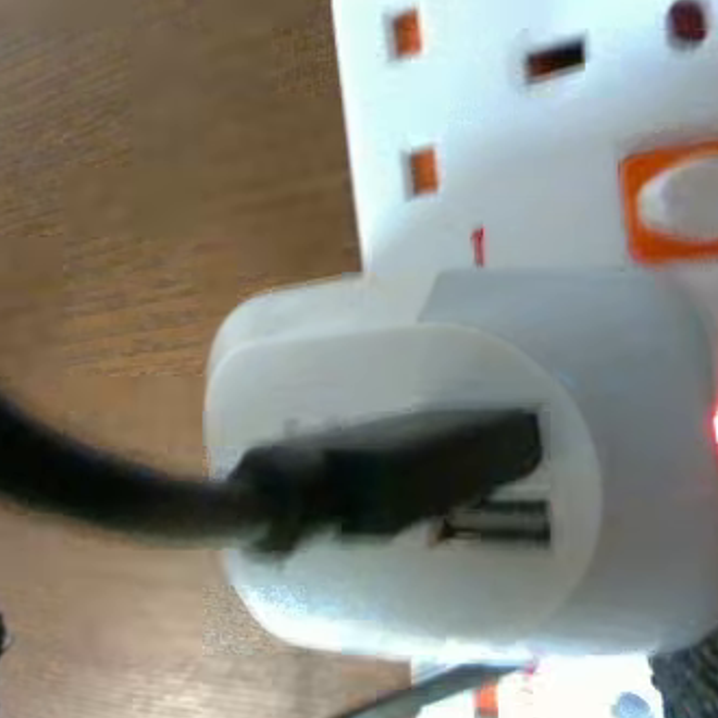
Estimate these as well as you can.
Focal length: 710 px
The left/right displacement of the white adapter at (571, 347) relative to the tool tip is 0.024m right.
